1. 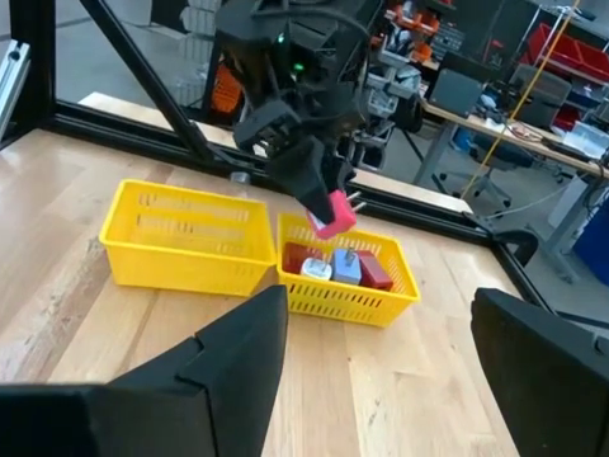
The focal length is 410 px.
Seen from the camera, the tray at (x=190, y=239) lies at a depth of 18.6 inches.
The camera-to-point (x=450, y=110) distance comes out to 80.9 inches.
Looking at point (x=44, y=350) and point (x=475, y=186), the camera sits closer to point (x=44, y=350).
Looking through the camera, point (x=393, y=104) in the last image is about 81.7 inches away.
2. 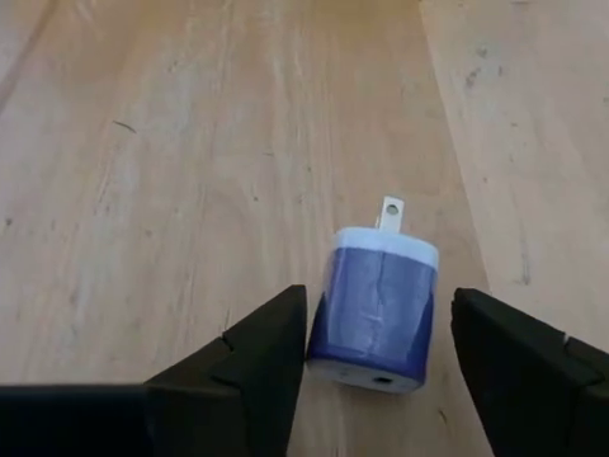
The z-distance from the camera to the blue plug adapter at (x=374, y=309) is 3.6 inches.
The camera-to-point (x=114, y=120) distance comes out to 6.9 inches.
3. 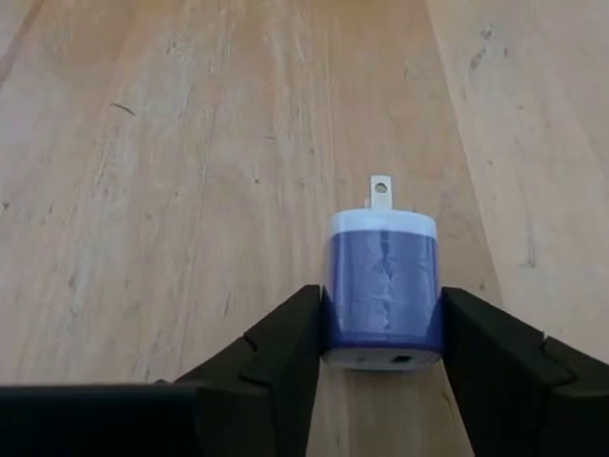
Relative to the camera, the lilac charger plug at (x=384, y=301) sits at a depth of 3.4 inches.
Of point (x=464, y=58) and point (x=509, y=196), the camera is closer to point (x=509, y=196).
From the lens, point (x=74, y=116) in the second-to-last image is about 7.0 inches away.
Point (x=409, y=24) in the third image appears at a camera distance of 7.2 inches.
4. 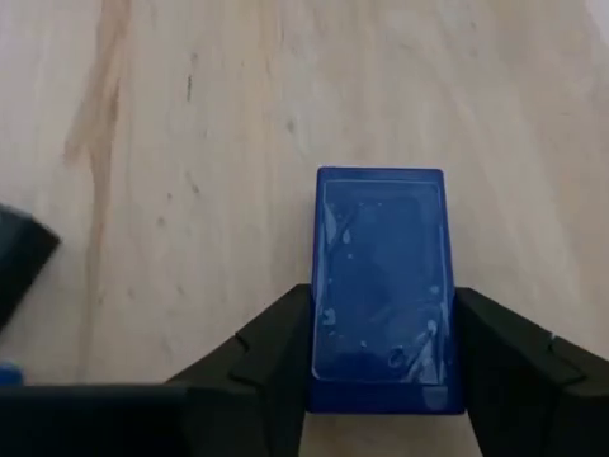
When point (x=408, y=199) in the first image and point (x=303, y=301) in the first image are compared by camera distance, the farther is point (x=408, y=199) in the first image.
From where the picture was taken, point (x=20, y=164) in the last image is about 4.9 inches away.
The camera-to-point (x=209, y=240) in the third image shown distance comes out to 5.3 inches.
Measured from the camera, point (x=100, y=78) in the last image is 5.5 inches away.
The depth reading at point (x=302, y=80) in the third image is 6.7 inches.
